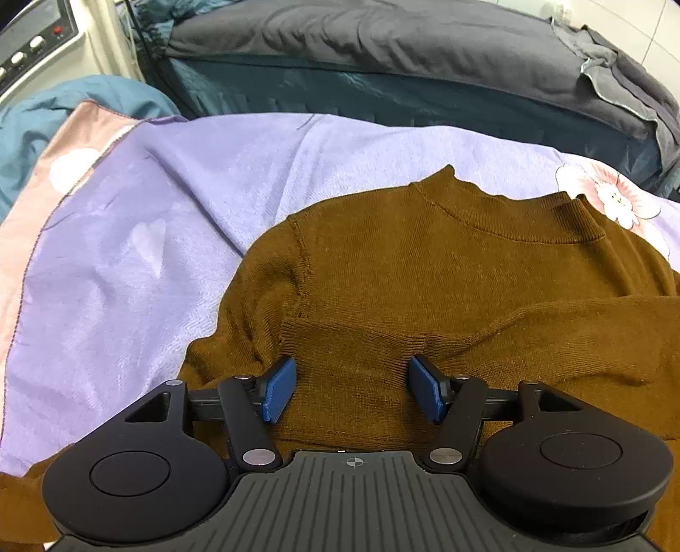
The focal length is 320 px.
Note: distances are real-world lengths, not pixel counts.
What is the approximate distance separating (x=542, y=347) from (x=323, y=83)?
0.686 m

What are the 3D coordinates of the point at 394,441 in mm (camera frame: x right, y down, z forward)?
(20, 71, 133)

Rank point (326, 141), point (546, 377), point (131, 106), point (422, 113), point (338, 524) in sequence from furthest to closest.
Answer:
1. point (422, 113)
2. point (131, 106)
3. point (326, 141)
4. point (546, 377)
5. point (338, 524)

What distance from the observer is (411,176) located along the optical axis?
0.735ft

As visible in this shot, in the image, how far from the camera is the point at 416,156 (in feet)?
0.776

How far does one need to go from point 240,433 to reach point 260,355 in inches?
3.13

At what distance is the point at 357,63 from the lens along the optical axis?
52.9cm

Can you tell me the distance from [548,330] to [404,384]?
0.096m

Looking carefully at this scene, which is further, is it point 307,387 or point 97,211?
point 97,211

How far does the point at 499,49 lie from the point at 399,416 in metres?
0.606

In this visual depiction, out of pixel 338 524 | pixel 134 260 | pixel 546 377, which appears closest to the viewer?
pixel 338 524

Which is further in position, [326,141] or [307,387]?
[326,141]

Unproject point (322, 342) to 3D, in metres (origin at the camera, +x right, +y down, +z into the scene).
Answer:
(-0.014, 0.026, 0.149)

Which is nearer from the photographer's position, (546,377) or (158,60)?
(546,377)

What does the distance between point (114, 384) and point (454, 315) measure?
204 millimetres

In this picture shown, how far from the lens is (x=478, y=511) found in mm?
44

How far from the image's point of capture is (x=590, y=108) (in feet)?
1.173

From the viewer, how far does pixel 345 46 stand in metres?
0.505

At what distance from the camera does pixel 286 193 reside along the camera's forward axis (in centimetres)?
20.5

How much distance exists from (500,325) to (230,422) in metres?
0.143

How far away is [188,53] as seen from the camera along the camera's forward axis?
0.615m

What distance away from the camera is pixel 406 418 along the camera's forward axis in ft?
0.450

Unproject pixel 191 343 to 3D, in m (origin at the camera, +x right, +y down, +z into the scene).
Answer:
(-0.085, 0.030, 0.151)
